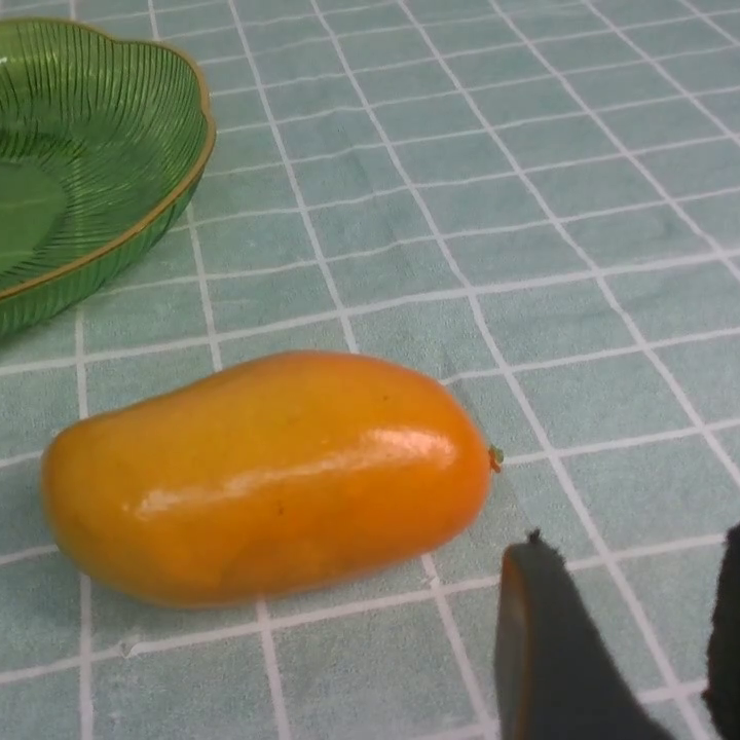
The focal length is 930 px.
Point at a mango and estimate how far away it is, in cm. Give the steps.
Position in the image: (284, 476)
Endpoints: (55, 538), (472, 422)
Size in pixels = sqrt((472 - 55)^2 + (538 - 422)^2) = 433 px
Actual size ≈ 11.2 cm
Distance from the camera = focal length * actual size / size in pixels = 930 * 11.2 / 433 = 24.1 cm
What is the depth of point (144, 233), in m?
0.35
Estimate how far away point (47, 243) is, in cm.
39.6
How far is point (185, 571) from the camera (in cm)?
22.9
